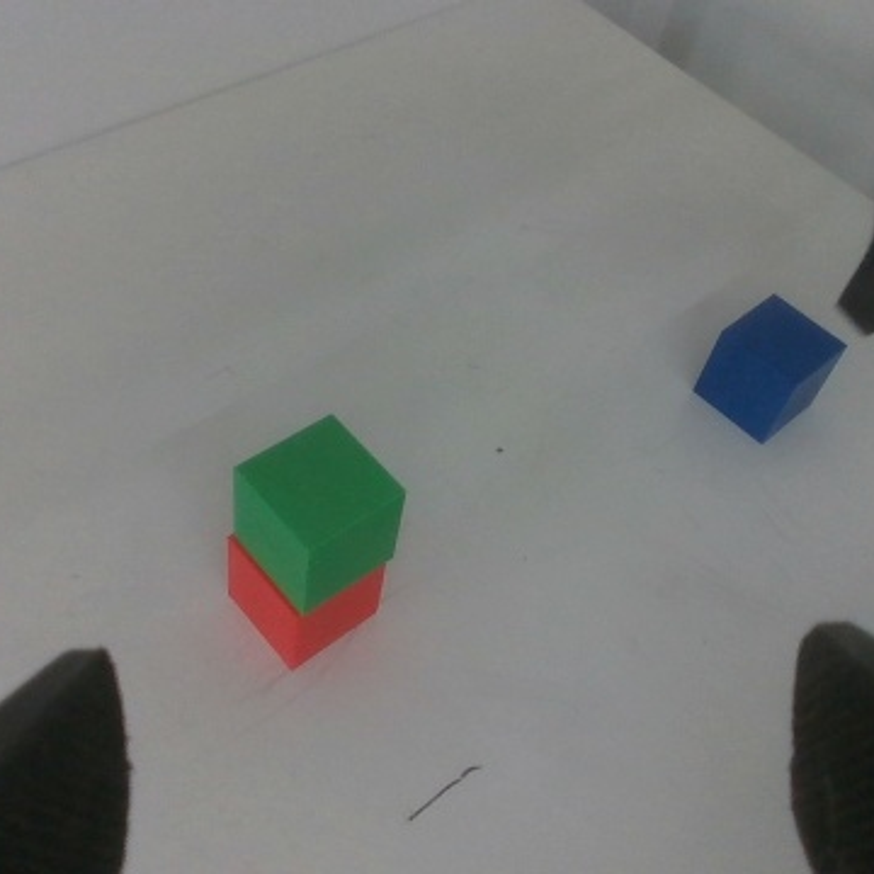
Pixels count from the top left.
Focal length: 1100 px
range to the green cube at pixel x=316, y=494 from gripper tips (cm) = 32
